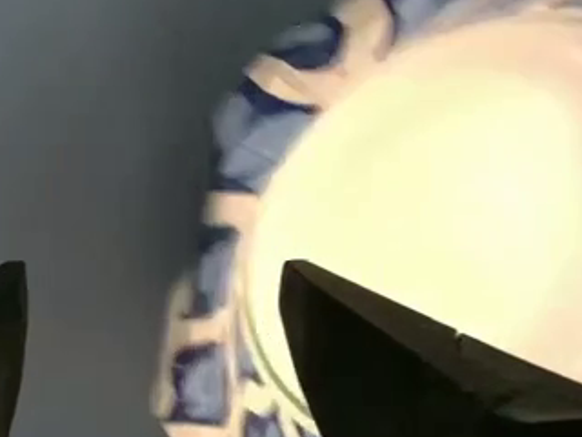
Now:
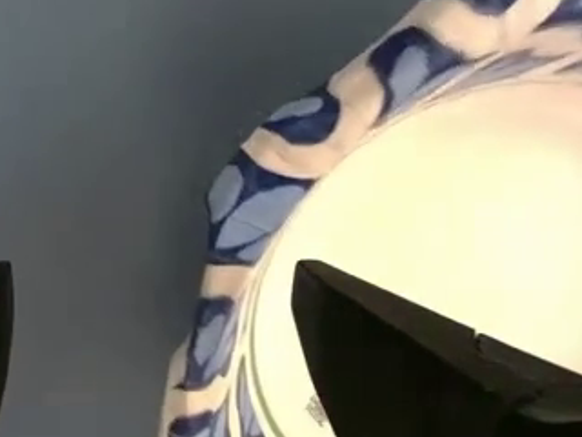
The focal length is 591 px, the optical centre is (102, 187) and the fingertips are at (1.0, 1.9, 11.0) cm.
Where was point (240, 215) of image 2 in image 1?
[245, 142]
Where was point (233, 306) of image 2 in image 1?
[234, 235]
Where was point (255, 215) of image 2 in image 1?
[260, 142]
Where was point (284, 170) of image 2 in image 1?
[292, 97]
